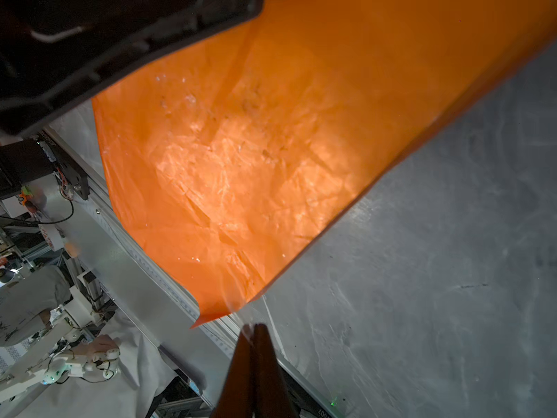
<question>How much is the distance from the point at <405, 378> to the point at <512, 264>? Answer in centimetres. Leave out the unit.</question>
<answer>14</answer>
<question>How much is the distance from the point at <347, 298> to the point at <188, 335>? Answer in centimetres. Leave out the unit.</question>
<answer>41</answer>
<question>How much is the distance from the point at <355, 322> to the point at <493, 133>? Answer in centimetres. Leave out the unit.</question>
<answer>16</answer>
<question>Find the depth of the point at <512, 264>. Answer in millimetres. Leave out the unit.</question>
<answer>139</answer>
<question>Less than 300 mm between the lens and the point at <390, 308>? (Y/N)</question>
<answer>Y</answer>
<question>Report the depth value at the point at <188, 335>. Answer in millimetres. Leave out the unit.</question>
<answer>479</answer>
